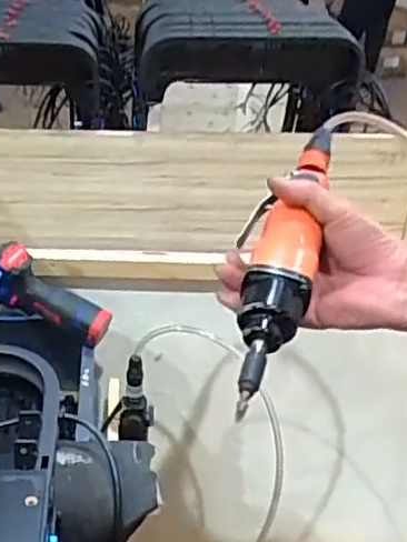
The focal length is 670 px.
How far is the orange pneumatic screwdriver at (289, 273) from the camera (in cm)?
51.4
